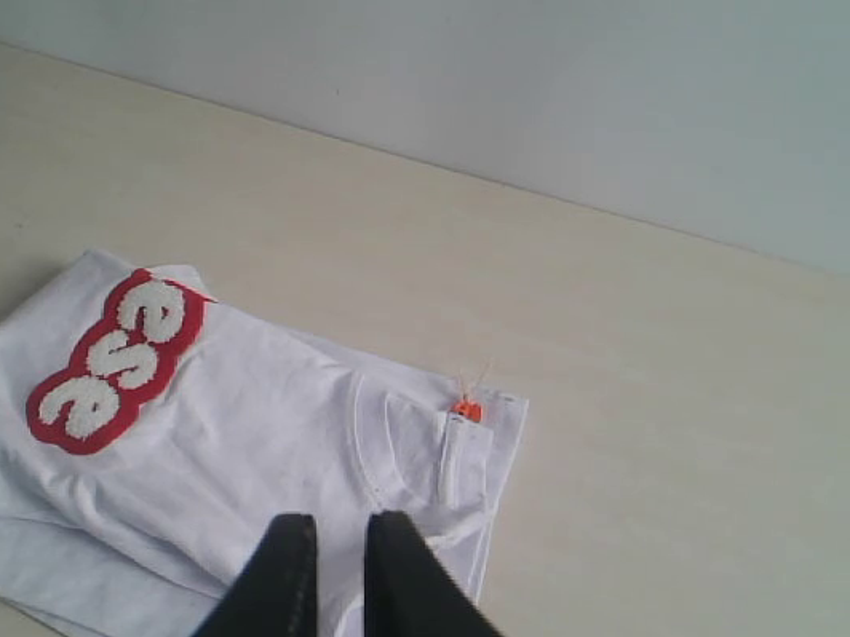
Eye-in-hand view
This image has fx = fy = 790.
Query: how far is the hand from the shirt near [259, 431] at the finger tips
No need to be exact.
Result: 33 centimeters away.
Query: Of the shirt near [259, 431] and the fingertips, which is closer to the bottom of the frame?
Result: The fingertips are nearer the bottom of the frame than the shirt near [259, 431].
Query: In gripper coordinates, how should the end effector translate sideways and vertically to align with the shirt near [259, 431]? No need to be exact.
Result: Move 4 centimeters left and 12 centimeters down.
